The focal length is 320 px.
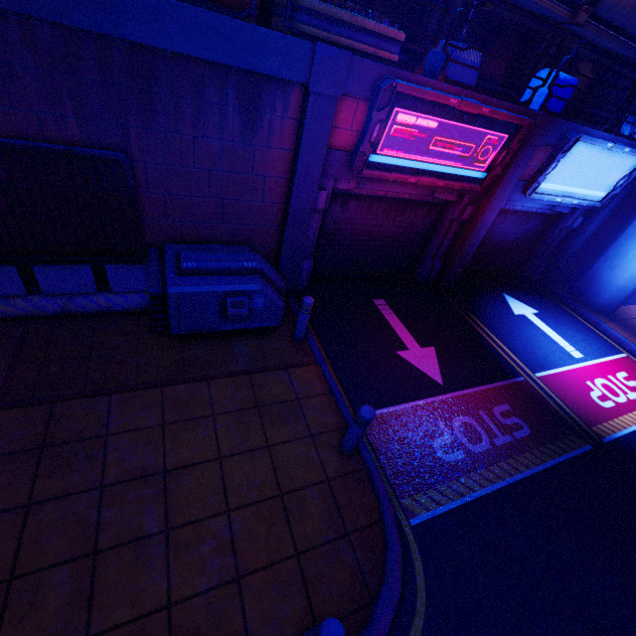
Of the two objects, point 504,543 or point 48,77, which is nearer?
point 48,77

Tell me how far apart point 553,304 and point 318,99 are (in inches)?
415

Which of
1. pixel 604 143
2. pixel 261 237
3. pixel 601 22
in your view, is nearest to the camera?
pixel 261 237

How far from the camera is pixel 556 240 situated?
1117cm

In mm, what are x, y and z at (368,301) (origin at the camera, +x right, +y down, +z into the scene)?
(1361, -445, 8625)

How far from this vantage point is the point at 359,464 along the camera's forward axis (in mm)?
4879

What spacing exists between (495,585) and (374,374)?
3601 millimetres

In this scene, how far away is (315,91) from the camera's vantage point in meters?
5.09

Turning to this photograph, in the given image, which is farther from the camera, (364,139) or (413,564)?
(364,139)

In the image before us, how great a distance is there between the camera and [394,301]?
351 inches

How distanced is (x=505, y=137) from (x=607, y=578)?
25.8ft

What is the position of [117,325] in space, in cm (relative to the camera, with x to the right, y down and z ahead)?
(-368, 14, 584)

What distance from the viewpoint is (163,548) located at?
3605 mm

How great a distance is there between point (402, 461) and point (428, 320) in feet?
14.2

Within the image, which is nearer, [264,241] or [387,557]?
[387,557]

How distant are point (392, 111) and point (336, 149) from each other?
3.80ft

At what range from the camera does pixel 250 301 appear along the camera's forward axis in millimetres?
5742

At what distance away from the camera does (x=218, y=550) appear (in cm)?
370

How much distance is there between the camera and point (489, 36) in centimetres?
569

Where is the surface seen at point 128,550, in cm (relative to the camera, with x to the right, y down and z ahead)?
(-210, 257, 353)

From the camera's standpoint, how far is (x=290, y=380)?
5.80 m

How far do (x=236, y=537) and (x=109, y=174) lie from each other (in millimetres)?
5632

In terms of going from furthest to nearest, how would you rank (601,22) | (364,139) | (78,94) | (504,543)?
(601,22)
(364,139)
(504,543)
(78,94)
